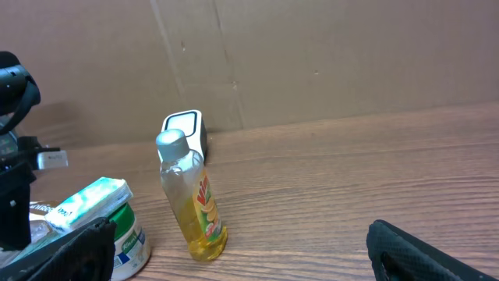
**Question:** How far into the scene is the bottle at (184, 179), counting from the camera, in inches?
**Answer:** 10.3 inches

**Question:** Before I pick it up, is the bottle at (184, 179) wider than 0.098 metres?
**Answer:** no

